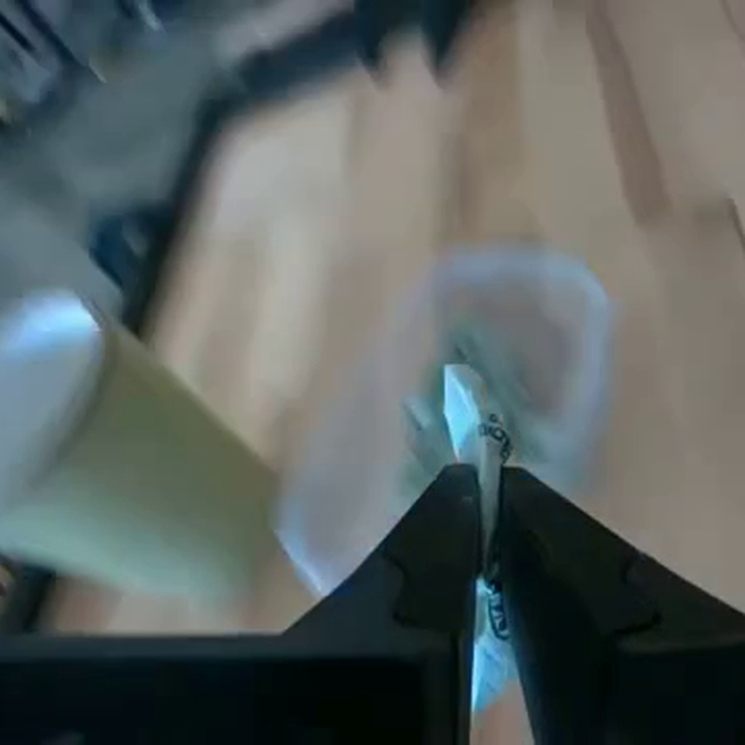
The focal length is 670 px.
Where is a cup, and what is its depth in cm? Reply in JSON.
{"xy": [69, 464], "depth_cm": 21.8}
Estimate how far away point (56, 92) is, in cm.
368.3
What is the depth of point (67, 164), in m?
3.223
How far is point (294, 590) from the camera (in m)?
0.284
